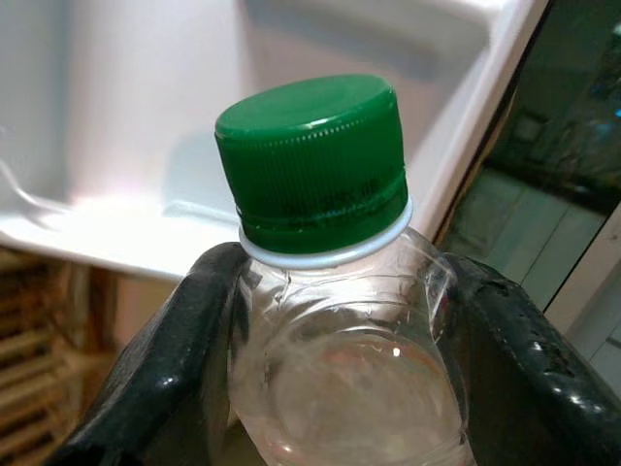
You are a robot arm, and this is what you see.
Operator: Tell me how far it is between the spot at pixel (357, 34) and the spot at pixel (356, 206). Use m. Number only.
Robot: 0.263
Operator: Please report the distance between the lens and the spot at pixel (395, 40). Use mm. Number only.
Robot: 283
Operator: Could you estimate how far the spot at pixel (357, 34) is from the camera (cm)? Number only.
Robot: 28.7
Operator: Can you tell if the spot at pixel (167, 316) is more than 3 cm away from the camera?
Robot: Yes.
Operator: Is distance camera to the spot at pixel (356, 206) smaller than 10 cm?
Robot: Yes.
